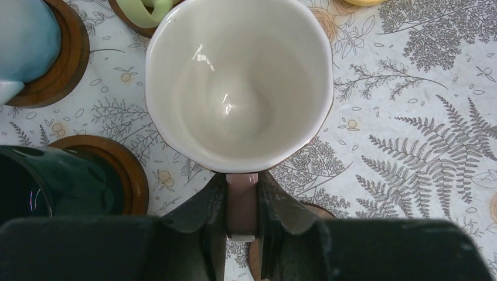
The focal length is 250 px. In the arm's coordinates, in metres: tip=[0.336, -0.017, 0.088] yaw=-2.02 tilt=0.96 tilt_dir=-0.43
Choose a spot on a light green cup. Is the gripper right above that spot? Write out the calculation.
Light green cup: at (145, 20)
Where the gripper would land: (246, 174)
Offset right in the image ≈ -0.063 m
Offset up in the image ≈ 0.095 m
Image right, in the arm's axes = (cos(yaw), sin(yaw)) = (cos(-2.02), sin(-2.02)) = (-0.434, -0.901)
Image up, in the arm's axes = (-sin(yaw), cos(yaw)) = (0.901, -0.434)
Move = offset right × image right + offset up × image up = -0.063 × (-0.434, -0.901) + 0.095 × (0.901, -0.434) = (0.113, 0.016) m
Goal = tip + move = (0.336, -0.017) + (0.113, 0.016) = (0.449, -0.001) m
Length of the move = √(0.113² + 0.016²) = 0.114 m
Lined up (within 0.02 m)? 0.114 ≥ 0.02, so no
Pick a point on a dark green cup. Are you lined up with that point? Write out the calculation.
Dark green cup: at (57, 181)
Where the gripper would land: (246, 174)
Offset right in the image ≈ -0.108 m
Offset up in the image ≈ -0.004 m
Image right, in the arm's axes = (cos(yaw), sin(yaw)) = (cos(-2.02), sin(-2.02)) = (-0.434, -0.901)
Image up, in the arm's axes = (-sin(yaw), cos(yaw)) = (0.901, -0.434)
Move = offset right × image right + offset up × image up = -0.108 × (-0.434, -0.901) + (-0.004) × (0.901, -0.434) = (0.043, 0.099) m
Goal = tip + move = (0.336, -0.017) + (0.043, 0.099) = (0.379, 0.082) m
Length of the move = √(0.043² + 0.099²) = 0.108 m
Lined up (within 0.02 m)? 0.108 ≥ 0.02, so no
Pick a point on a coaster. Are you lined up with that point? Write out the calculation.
Coaster: at (46, 90)
Where the gripper would land: (246, 174)
Offset right in the image ≈ -0.181 m
Offset up in the image ≈ 0.071 m
Image right, in the arm's axes = (cos(yaw), sin(yaw)) = (cos(-2.02), sin(-2.02)) = (-0.434, -0.901)
Image up, in the arm's axes = (-sin(yaw), cos(yaw)) = (0.901, -0.434)
Move = offset right × image right + offset up × image up = -0.181 × (-0.434, -0.901) + 0.071 × (0.901, -0.434) = (0.143, 0.132) m
Goal = tip + move = (0.336, -0.017) + (0.143, 0.132) = (0.479, 0.115) m
Length of the move = √(0.143² + 0.132²) = 0.195 m
Lined up (within 0.02 m)? 0.195 ≥ 0.02, so no
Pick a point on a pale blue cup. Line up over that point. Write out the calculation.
Pale blue cup: at (30, 29)
Where the gripper would land: (246, 174)
Offset right in the image ≈ -0.164 m
Offset up in the image ≈ 0.107 m
Image right, in the arm's axes = (cos(yaw), sin(yaw)) = (cos(-2.02), sin(-2.02)) = (-0.434, -0.901)
Image up, in the arm's axes = (-sin(yaw), cos(yaw)) = (0.901, -0.434)
Move = offset right × image right + offset up × image up = -0.164 × (-0.434, -0.901) + 0.107 × (0.901, -0.434) = (0.168, 0.101) m
Goal = tip + move = (0.336, -0.017) + (0.168, 0.101) = (0.504, 0.084) m
Length of the move = √(0.168² + 0.101²) = 0.196 m
Lined up before the move (within 0.02 m)? 0.196 ≥ 0.02, so no
